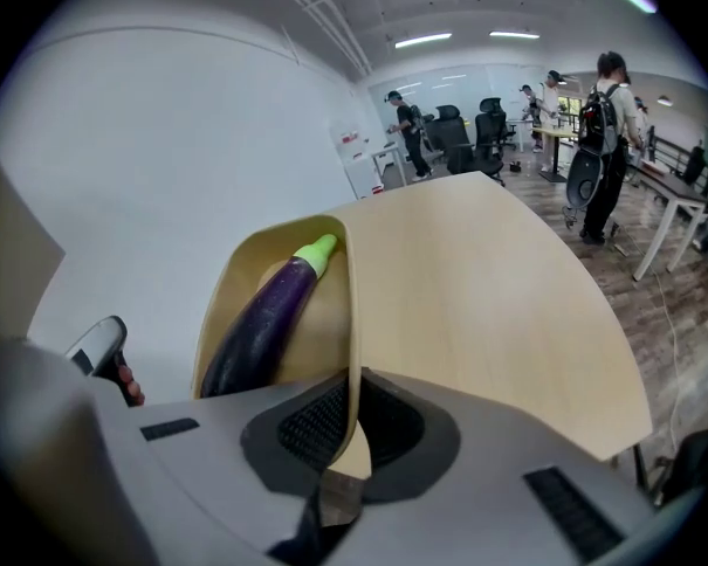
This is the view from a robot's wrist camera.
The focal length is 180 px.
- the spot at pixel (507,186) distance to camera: 172.6 cm
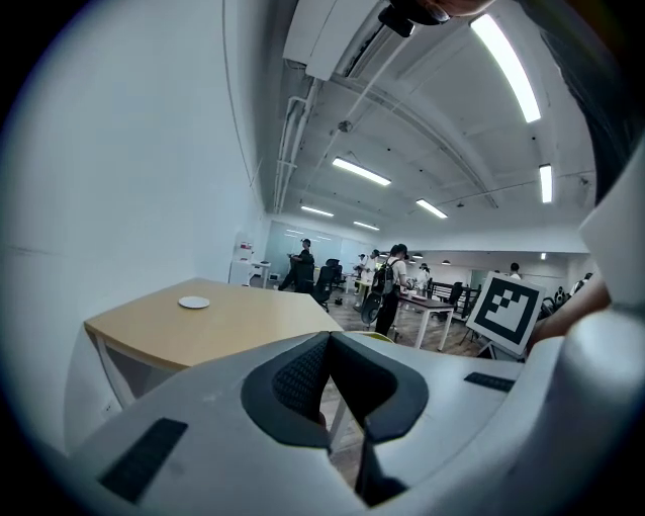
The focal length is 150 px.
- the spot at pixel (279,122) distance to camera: 215.8 cm
